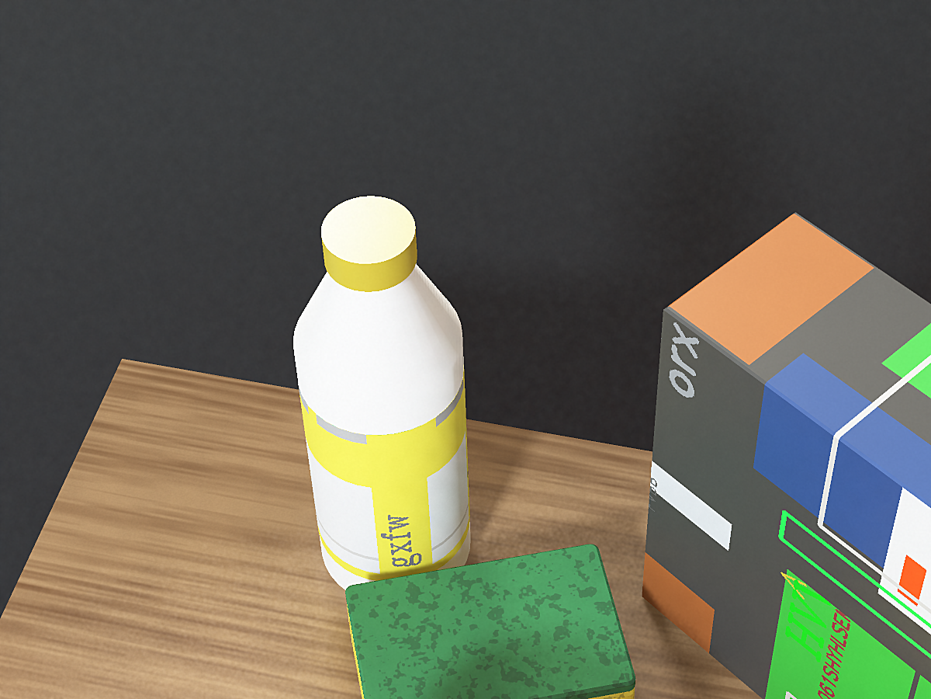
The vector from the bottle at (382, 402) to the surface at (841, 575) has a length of 157 millimeters.
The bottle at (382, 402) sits 650 millimeters from the camera.
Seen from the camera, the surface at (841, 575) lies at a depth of 622 millimeters.
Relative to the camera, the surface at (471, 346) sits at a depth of 1146 millimeters.
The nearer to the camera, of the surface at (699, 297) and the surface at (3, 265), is the surface at (699, 297).
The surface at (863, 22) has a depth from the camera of 1026 millimeters.
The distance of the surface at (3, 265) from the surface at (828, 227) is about 464 millimeters.
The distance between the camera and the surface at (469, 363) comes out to 1157 millimeters.
